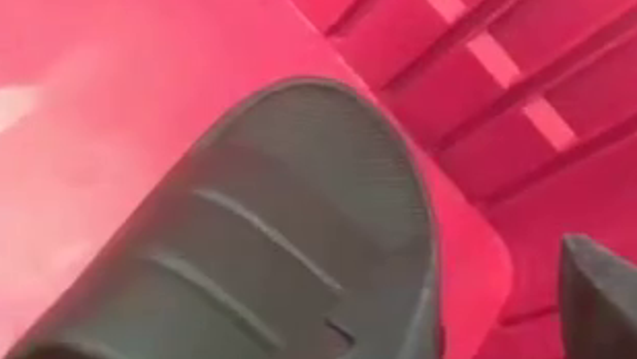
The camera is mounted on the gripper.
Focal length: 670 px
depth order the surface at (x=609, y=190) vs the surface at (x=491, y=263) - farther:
surface at (x=491, y=263)
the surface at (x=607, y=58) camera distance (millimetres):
223
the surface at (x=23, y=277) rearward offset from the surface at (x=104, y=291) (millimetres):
53
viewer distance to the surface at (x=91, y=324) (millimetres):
152
